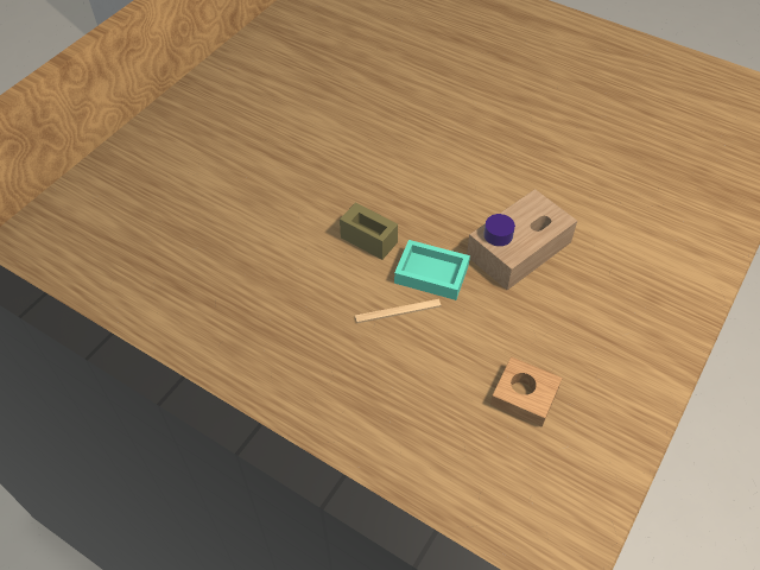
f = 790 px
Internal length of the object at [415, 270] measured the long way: 6.6 centimeters
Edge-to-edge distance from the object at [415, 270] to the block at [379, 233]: 1.8 centimeters
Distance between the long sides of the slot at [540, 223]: 1.6 centimeters
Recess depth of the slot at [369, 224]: 1.9 centimeters
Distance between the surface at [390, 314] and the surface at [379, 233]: 11.6 centimeters
